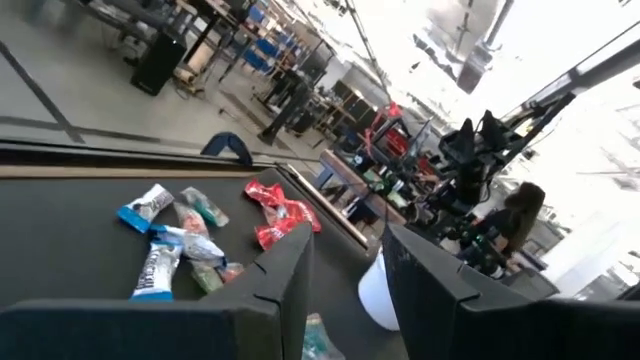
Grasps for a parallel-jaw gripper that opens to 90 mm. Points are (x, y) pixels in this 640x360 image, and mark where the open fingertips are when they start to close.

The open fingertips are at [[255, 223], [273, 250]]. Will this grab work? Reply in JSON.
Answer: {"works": true}

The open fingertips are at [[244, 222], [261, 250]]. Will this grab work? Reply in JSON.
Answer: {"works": false, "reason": "slips"}

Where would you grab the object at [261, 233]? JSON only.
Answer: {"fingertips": [[254, 222], [274, 253]]}

